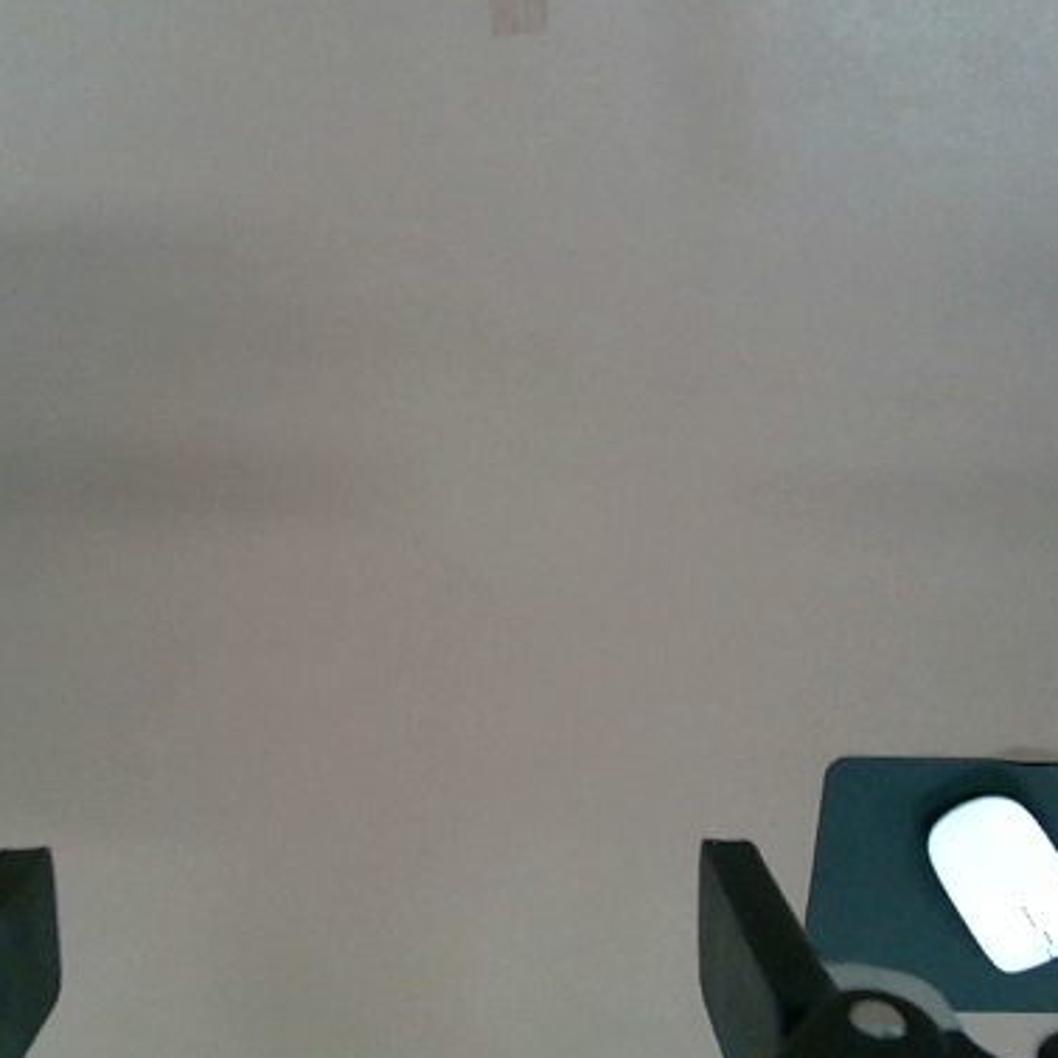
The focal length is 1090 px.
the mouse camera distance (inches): 21.4
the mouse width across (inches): 2.3
